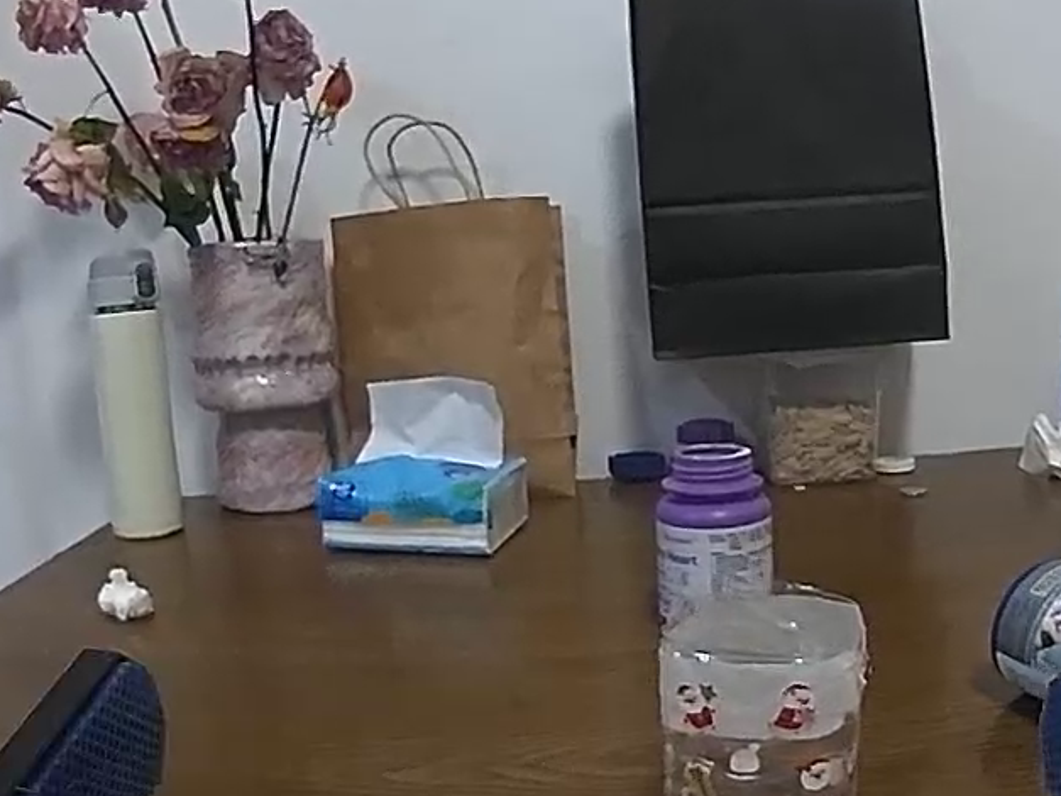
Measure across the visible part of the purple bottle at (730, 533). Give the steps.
Actual size: about 6.0 cm
Opposite edges: (657, 535), (772, 533)
Size in the image = sqrt((772 - 657)^2 + (535 - 533)^2) = 115 px
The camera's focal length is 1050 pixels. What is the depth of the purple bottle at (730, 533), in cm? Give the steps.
Distance from the camera = focal length * actual size / size in the image = 1050 * 6.0 / 115 = 54.8 cm
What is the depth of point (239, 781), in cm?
39.0
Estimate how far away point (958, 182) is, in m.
0.95
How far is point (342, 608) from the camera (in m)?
0.61
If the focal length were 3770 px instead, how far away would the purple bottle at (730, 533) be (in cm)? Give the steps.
Distance from the camera = focal length * actual size / size in the image = 3770 * 6.0 / 115 = 196.7 cm
